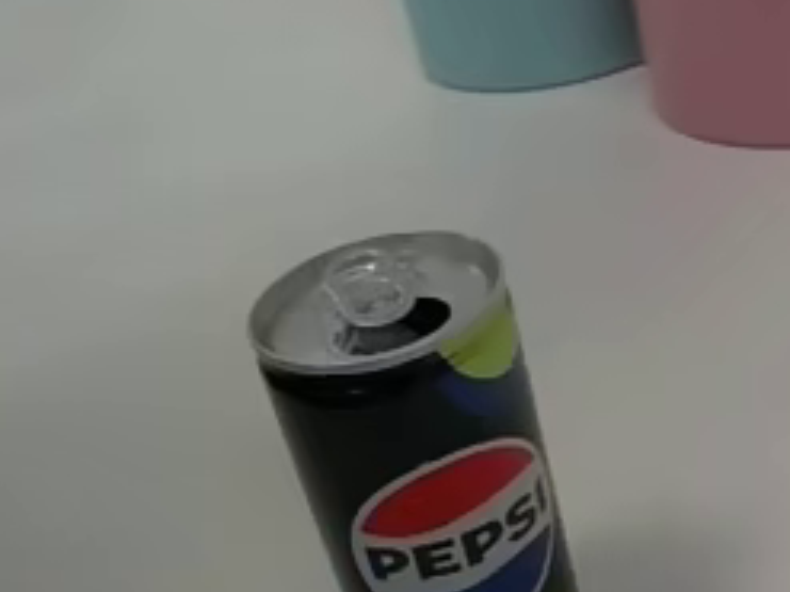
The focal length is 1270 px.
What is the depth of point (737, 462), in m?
0.35
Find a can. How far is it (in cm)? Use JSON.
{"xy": [407, 404], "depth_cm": 23.7}
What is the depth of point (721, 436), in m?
0.36
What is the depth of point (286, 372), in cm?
23.7
